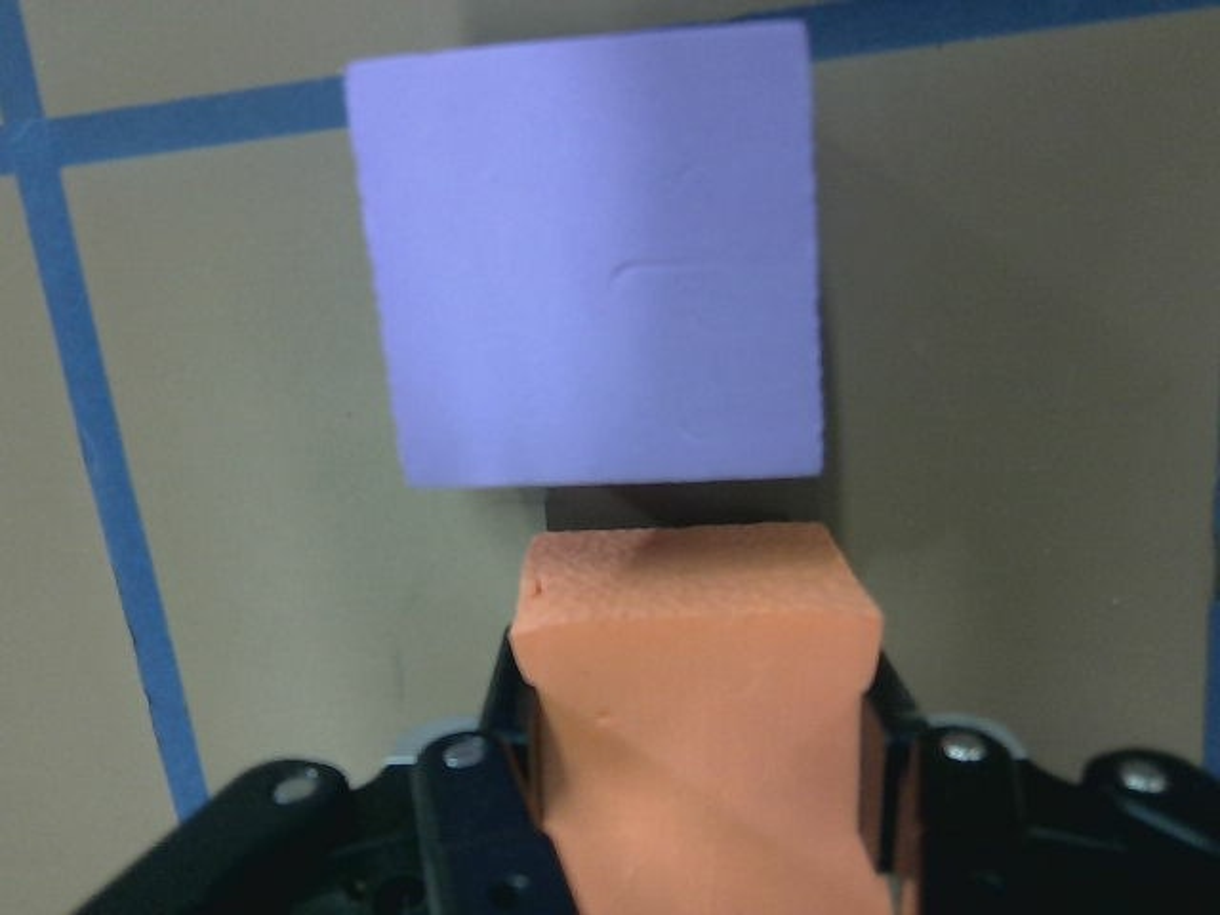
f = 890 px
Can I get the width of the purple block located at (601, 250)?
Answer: 6.1cm
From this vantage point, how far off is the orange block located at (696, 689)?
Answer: 13.2cm
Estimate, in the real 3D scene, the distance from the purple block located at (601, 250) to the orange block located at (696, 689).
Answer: 6.5cm
